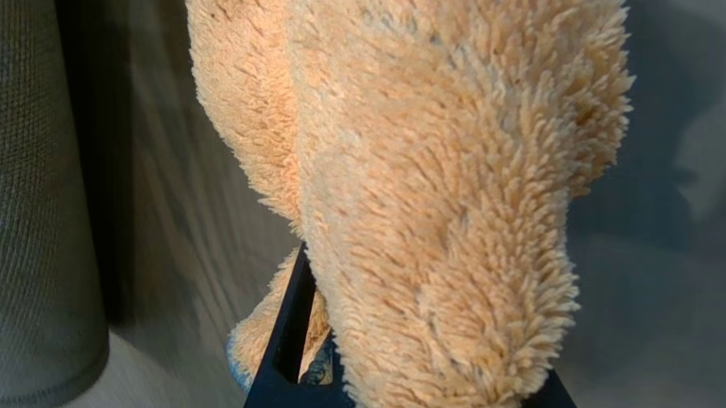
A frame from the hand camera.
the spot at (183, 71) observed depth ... 22.7 cm
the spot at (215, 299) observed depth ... 31.8 cm
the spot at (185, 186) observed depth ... 27.1 cm
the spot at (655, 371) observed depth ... 18.5 cm
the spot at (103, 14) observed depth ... 23.6 cm
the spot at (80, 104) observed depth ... 28.5 cm
